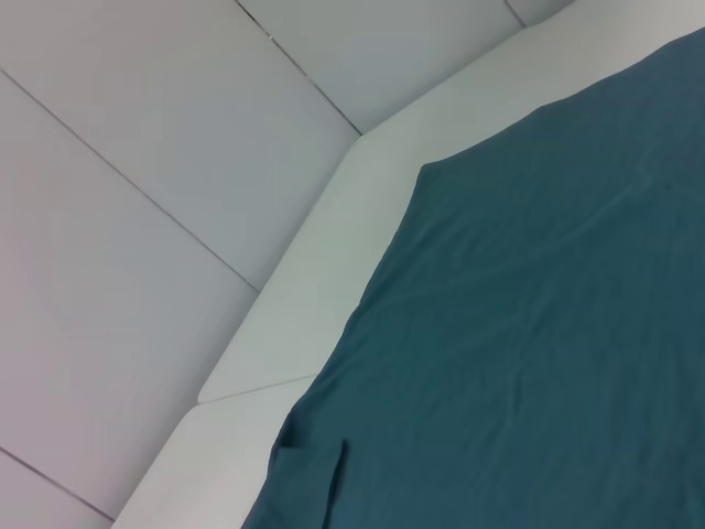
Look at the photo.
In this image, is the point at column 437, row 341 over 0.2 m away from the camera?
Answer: yes
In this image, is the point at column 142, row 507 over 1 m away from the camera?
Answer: no
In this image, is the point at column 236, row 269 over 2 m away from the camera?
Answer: no
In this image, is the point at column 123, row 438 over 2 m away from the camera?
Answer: no
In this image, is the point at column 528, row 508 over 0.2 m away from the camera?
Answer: yes
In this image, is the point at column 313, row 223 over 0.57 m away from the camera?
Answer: yes
